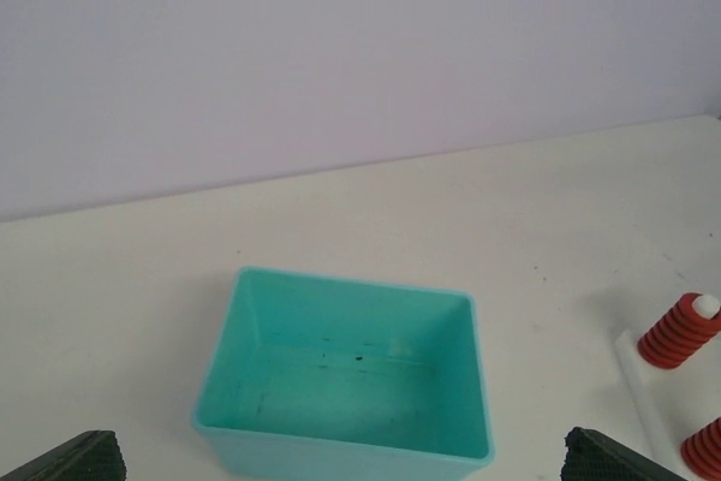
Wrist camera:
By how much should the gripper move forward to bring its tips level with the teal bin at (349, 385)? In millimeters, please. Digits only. 190
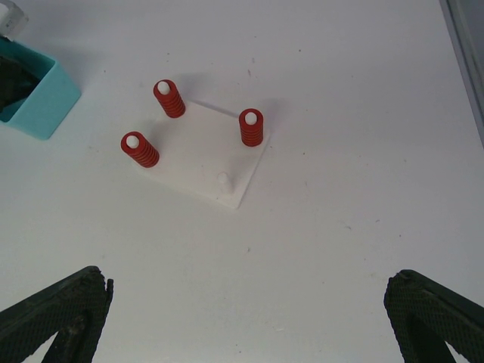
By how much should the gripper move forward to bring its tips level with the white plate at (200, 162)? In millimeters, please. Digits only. 311
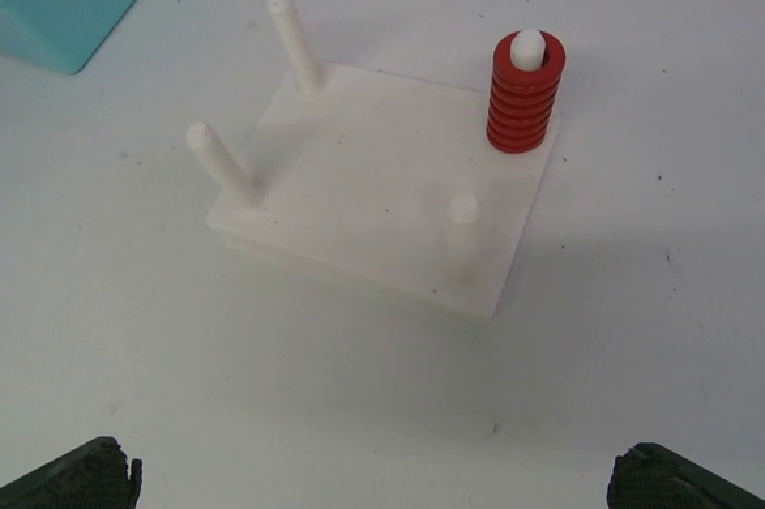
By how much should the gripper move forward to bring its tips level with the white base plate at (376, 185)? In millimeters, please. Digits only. 203
